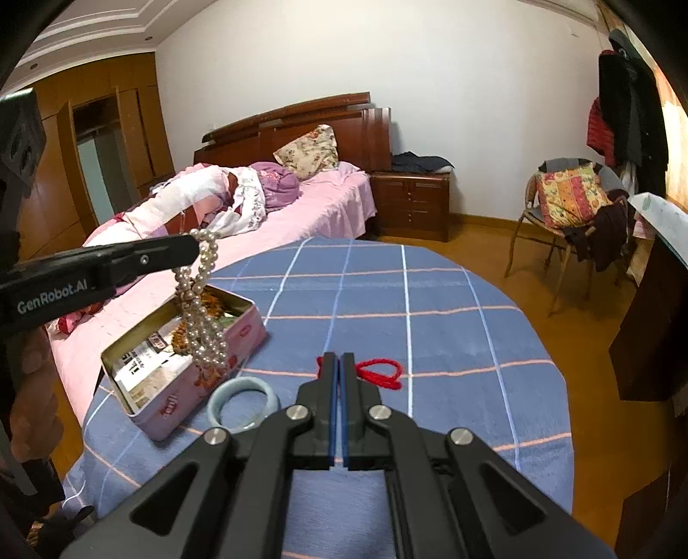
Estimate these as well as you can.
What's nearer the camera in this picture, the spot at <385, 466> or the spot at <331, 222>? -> The spot at <385, 466>.
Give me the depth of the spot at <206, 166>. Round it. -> 1.0 m.
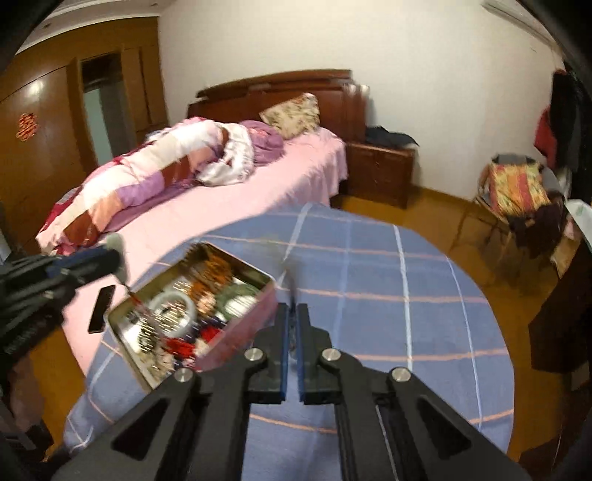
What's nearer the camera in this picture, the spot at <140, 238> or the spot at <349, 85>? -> The spot at <140, 238>.
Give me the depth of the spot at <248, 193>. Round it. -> 0.9 m.
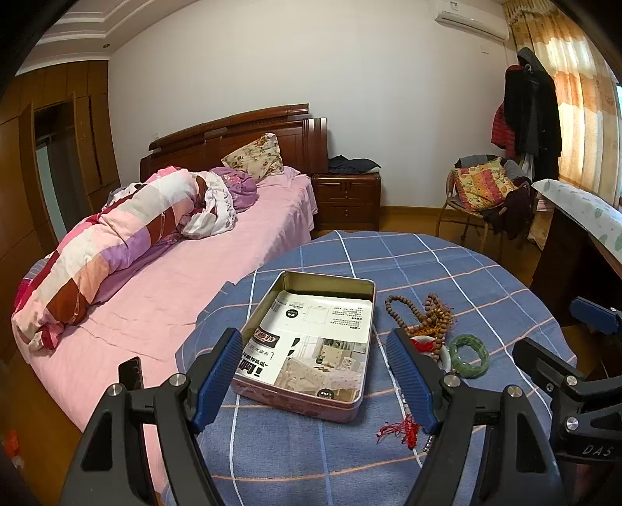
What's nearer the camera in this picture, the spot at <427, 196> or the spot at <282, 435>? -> The spot at <282, 435>.
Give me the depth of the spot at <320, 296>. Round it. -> 0.4 m.
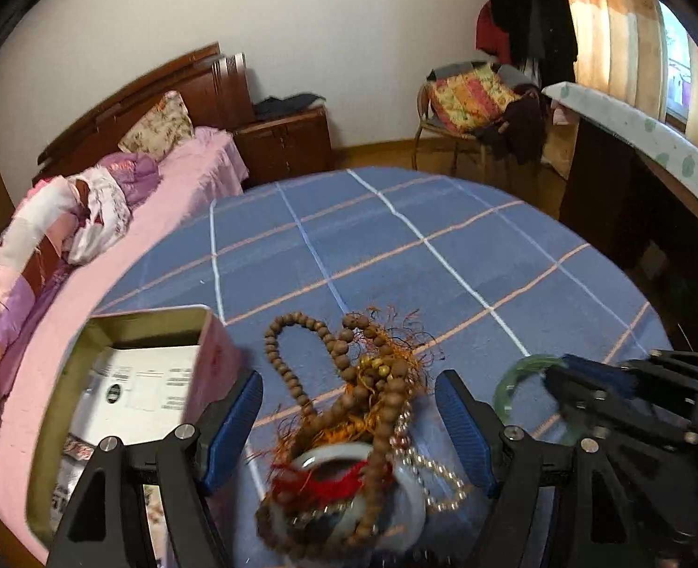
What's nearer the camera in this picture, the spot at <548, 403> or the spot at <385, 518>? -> The spot at <385, 518>.
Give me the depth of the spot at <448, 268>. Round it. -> 0.2 m.
